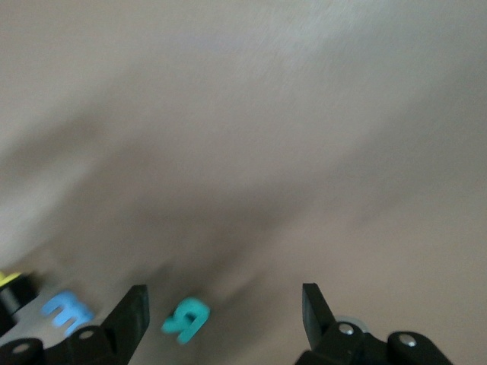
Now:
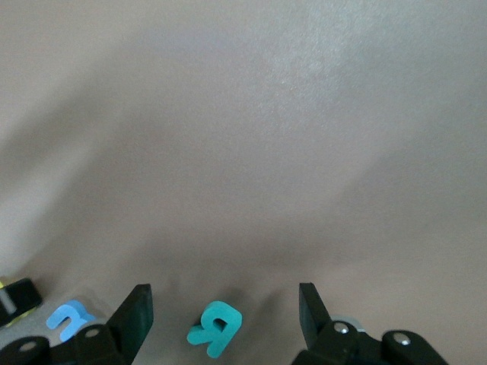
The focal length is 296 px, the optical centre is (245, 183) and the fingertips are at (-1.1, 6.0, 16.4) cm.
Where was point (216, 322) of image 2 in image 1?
[187, 316]
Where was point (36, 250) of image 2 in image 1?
[33, 247]
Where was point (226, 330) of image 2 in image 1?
[195, 322]
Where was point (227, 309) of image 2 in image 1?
[198, 306]
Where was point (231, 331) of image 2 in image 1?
[200, 323]
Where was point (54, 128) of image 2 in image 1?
[56, 141]
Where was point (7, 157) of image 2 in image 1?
[7, 168]
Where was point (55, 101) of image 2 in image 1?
[58, 115]
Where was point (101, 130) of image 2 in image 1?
[102, 140]
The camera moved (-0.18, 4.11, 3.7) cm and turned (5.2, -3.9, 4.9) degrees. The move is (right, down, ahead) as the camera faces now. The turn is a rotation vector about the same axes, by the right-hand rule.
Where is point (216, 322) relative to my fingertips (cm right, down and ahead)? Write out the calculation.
In image 1: (187, 316)
Lens distortion: small
Corrected for the turn = (187, 316) rotated by (-5.2, 3.9, -4.9) degrees = (219, 352)
Shift in y = 352 − 322 = 30 px
Pixels from centre = 352 − 183 = 169 px
Depth = (focal length × move down − pixels from centre × move ahead) ÷ shift = (296 × 4.11 − 169 × 3.7) ÷ 30 = (1216.56 − 625.3) ÷ 30 = 591.26 ÷ 30 = 19.7 cm
Right of the camera = (x − centre x) × depth ÷ focal length = (216 − 245) × 19.7 ÷ 296 = -1.9 cm
Down from the camera = (y − centre y) × depth ÷ focal length = (322 − 183) × 19.7 ÷ 296 = 9.3 cm
Offset = (right, down, depth) − fingertips = (-1.9, 9.3, 19.7) − (-1.1, 6.0, 16.4) = (-0.8, 3.3, 3.3) cm
Between the fingers? no
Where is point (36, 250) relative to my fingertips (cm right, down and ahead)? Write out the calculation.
In image 1: (33, 247)
Lens distortion: small
Corrected for the turn = (33, 247) rotated by (-5.2, 3.9, -4.9) degrees = (64, 289)
Shift in y = 289 − 250 = 39 px
Pixels from centre = 289 − 183 = 106 px
Depth = (focal length × move down − pixels from centre × move ahead) ÷ shift = (296 × 4.11 − 106 × 3.7) ÷ 39 = (1216.56 − 392.2) ÷ 39 = 824.36 ÷ 39 = 21.1 cm
Right of the camera ≈ -15.1 cm
Down from the camera ≈ 4.9 cm
Offset = (right, down, depth) − fingertips = (-15.1, 4.9, 21.1) − (-1.1, 6.0, 16.4) = (-14.0, -1.1, 4.7) cm
Between the fingers? no
